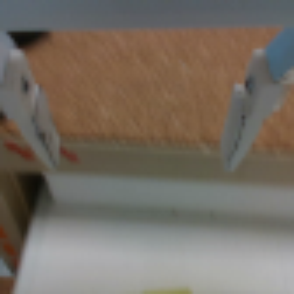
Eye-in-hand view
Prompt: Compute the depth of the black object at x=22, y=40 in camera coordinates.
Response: Roughly 11.6 inches from the viewpoint.

